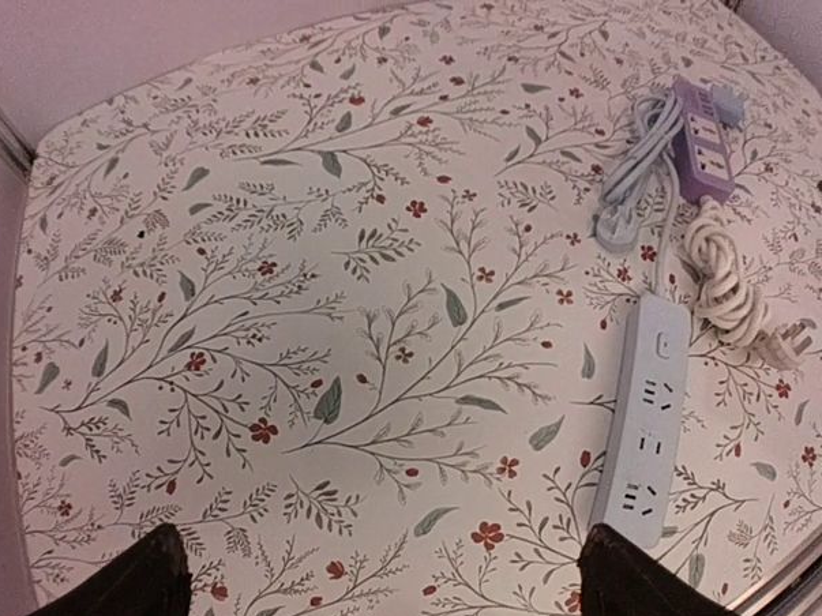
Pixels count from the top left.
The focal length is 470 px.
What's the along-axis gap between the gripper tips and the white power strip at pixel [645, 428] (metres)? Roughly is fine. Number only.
0.14

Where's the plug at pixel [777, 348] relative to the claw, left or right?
right

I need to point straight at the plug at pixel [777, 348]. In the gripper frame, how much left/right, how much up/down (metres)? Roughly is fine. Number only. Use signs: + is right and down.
(0.29, 0.04)

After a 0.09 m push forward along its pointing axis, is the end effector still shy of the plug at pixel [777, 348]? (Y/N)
Y.

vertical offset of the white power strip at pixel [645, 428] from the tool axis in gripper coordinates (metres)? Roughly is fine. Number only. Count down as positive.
0.09

